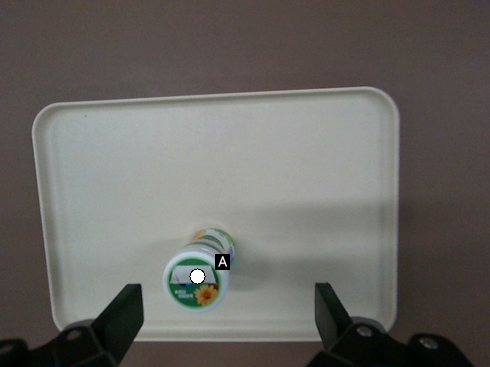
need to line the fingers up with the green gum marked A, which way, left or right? Going by the photo, left.
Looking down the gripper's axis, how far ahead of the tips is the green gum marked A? Close to 6.6 centimetres.
